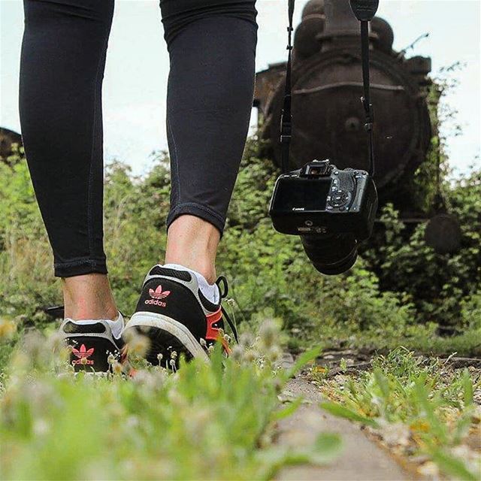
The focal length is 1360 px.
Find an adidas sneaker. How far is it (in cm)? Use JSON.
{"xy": [178, 316], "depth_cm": 167.5}
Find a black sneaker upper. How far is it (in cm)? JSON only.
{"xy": [182, 303], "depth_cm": 167.2}
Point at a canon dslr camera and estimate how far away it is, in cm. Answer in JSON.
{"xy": [326, 213], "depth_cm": 196.7}
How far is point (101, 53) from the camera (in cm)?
180.1
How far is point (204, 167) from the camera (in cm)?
172.5
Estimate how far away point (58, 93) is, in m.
1.760
